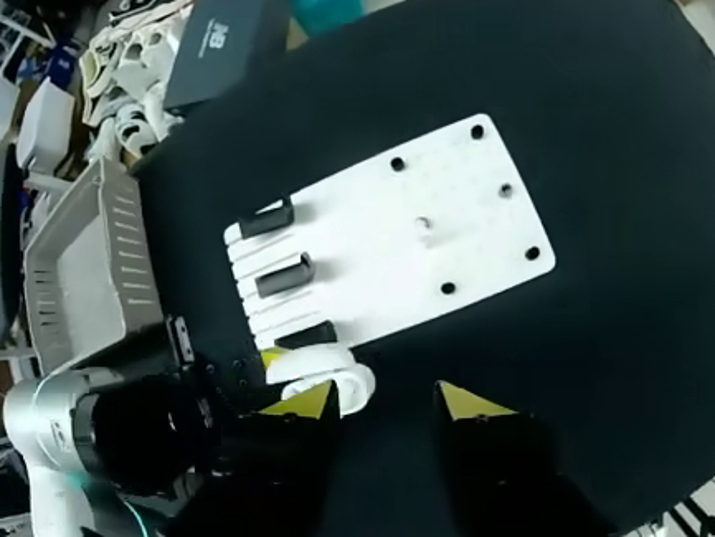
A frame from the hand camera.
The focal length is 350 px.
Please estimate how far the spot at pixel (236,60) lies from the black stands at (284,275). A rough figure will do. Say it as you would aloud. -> nineteen inches
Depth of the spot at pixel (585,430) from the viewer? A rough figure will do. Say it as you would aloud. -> ten inches
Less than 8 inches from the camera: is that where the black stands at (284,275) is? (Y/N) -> N
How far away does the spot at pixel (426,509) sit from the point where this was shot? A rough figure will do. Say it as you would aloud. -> twelve inches
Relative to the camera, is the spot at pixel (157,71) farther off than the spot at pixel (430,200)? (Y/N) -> Y
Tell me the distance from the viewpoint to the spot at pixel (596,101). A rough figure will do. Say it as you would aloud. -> ten inches
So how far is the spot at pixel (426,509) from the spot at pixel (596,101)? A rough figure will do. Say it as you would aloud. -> eighteen inches
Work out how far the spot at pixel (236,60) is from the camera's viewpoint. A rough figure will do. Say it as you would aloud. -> twenty-two inches
